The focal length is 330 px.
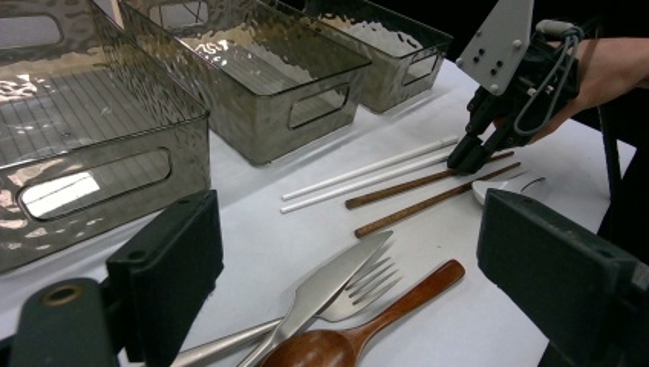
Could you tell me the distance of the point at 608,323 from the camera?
0.200 feet

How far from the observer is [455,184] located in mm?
351

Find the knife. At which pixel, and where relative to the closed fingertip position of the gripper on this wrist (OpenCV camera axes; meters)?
(337, 279), offset (0.000, 0.060, 0.122)

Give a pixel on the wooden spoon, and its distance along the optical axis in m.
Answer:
(360, 337), 0.207 m

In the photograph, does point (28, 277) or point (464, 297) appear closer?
point (28, 277)

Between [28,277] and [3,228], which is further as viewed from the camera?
[28,277]

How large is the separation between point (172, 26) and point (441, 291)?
0.45 metres

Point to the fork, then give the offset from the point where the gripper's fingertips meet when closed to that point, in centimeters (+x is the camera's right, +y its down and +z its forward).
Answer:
(366, 288), offset (2.1, 6.7, 12.5)

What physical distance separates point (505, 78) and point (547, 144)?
0.754ft

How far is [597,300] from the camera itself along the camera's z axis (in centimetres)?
6.1

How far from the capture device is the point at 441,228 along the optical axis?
11.83 inches

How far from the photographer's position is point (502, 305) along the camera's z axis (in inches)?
10.00

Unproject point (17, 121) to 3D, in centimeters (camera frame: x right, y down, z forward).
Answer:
(-27.9, -5.7, 30.0)

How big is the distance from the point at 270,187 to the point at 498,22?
0.780 feet

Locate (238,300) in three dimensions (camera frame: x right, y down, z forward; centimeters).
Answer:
(-5.7, 7.7, 22.0)

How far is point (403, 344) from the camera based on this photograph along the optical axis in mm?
219

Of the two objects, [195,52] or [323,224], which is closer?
[323,224]

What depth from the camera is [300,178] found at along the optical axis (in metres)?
0.32

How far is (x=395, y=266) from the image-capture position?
10.28 inches

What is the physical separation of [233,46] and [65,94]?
8.88 inches
